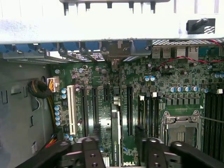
What's the distance to the point at (163, 50) from the camera position?

22.3 centimeters

What's the distance to the green motherboard at pixel (175, 80) from the camera position?

24.6 centimeters

What's the distance to the CPU socket at pixel (180, 127) from the camera position?

25.2 centimeters

